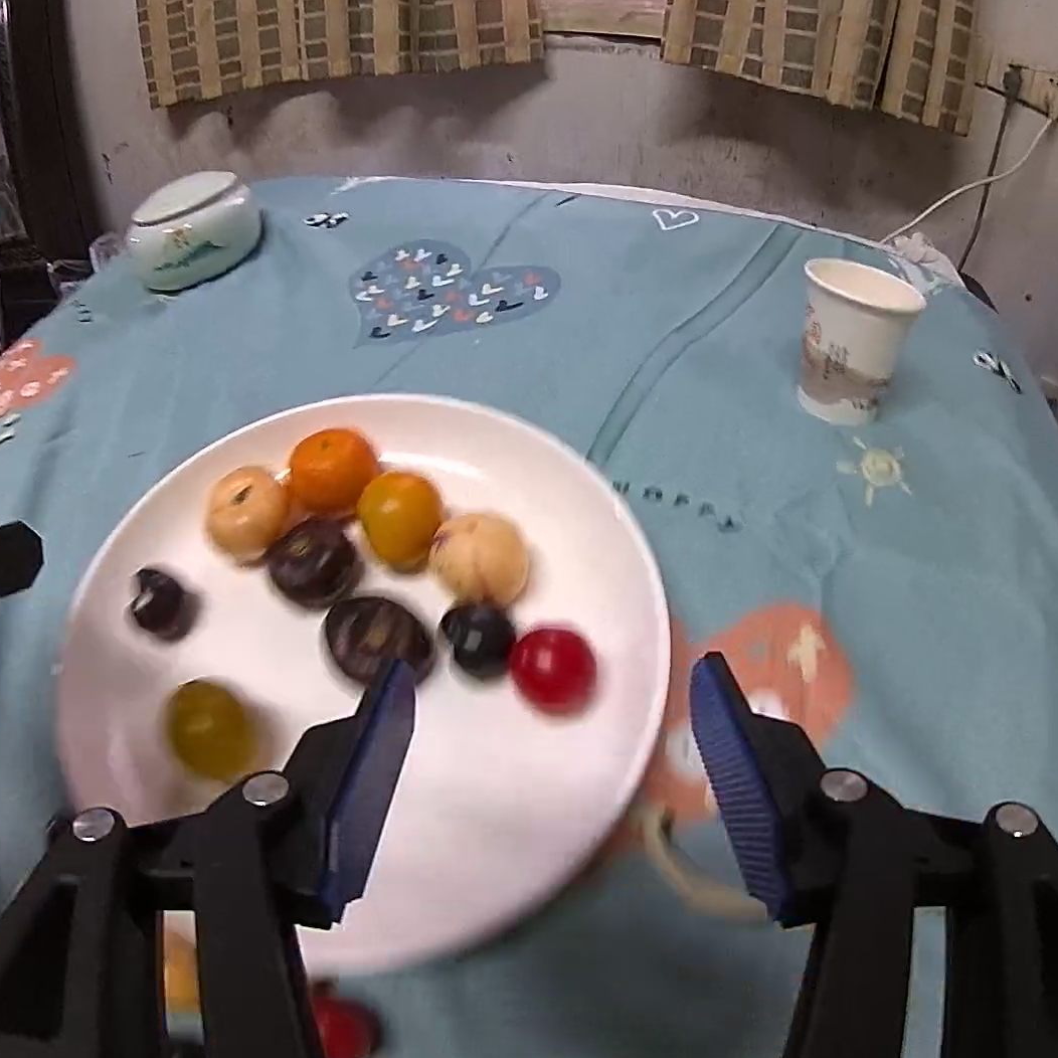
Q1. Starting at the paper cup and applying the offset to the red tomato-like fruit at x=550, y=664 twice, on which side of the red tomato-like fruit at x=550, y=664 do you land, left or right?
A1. left

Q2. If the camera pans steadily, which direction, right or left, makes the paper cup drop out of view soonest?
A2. left

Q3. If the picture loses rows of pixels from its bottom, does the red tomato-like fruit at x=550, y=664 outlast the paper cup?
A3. no

